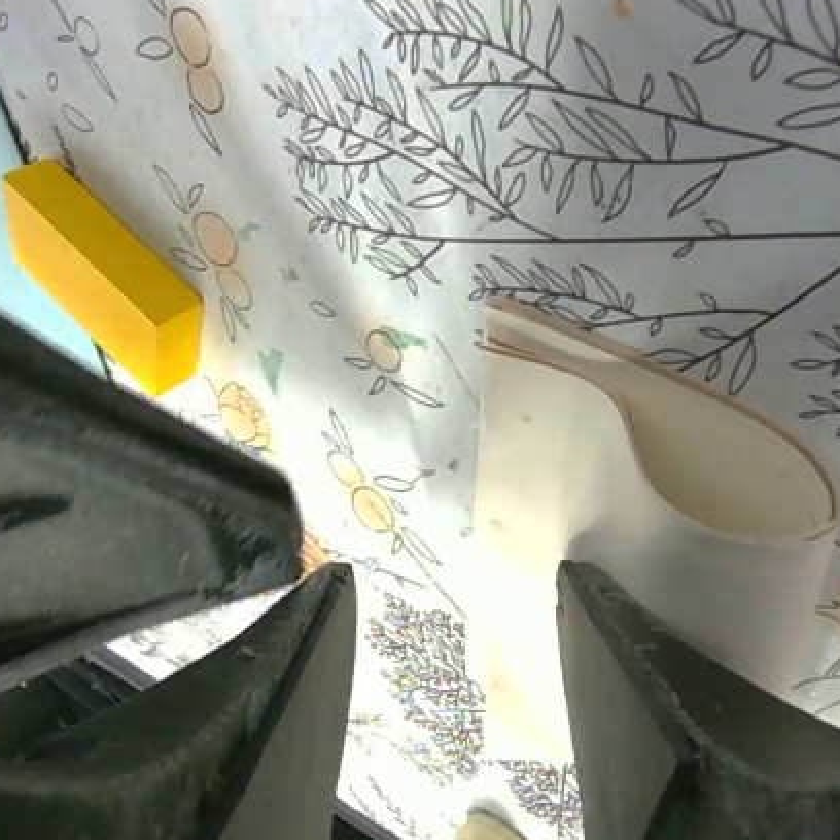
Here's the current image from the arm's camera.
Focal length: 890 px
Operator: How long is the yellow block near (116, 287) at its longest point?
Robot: The longest measurement of the yellow block near (116, 287) is around 0.056 metres.
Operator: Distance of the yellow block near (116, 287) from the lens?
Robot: The yellow block near (116, 287) appears at a camera distance of 0.179 metres.
